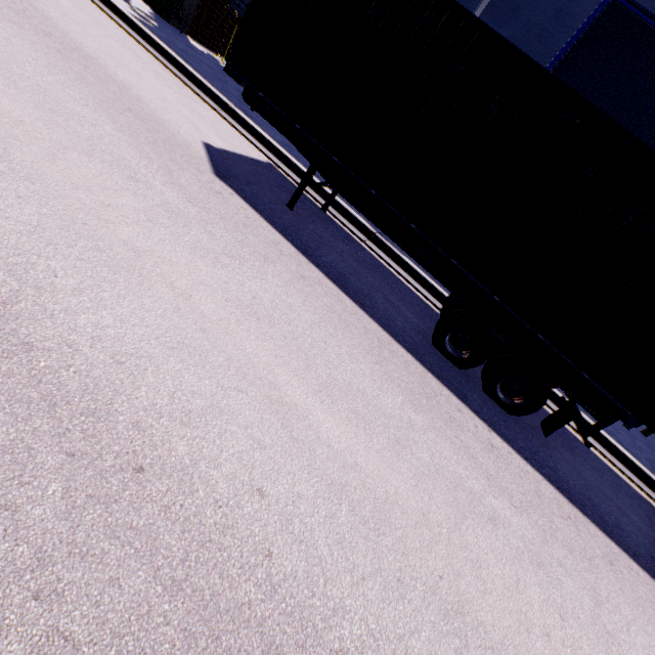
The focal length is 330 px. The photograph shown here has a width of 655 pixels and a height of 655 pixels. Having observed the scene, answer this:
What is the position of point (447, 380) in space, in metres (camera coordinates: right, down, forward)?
(1.77, 0.78, 4.82)

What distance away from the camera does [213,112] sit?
799cm

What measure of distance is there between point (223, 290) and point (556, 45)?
40.2ft

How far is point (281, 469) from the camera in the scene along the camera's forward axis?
2.10 m

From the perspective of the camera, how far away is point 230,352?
257 cm

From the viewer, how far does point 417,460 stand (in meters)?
3.02

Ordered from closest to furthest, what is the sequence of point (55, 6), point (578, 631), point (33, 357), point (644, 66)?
point (33, 357) < point (578, 631) < point (55, 6) < point (644, 66)

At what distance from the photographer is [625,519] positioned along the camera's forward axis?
5.14 meters

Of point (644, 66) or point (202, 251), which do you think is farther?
point (644, 66)

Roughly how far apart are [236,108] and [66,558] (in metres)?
9.85

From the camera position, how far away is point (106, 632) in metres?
1.19

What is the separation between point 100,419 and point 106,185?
2.55m

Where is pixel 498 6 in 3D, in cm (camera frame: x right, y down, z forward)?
(495, -927, 946)

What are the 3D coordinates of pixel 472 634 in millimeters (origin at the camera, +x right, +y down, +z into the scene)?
(921, 1949, 2082)

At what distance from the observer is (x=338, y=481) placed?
2303 mm

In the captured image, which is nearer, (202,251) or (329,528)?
(329,528)

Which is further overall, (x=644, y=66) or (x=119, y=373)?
(x=644, y=66)

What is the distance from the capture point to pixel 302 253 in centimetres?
494

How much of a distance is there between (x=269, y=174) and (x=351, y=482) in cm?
655

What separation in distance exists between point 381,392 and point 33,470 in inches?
109

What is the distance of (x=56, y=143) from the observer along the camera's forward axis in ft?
10.3

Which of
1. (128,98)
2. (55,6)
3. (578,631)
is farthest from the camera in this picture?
(55,6)

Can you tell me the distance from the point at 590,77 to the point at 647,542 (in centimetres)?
1147
